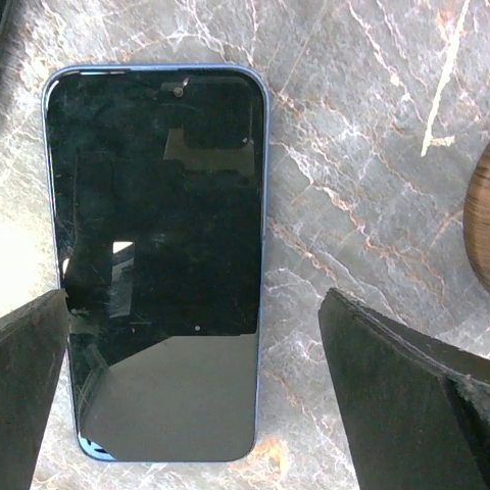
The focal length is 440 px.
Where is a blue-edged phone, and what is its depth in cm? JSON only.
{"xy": [159, 184], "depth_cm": 14.4}
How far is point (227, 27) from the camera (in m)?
0.139
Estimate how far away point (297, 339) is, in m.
0.172
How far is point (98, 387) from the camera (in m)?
0.166
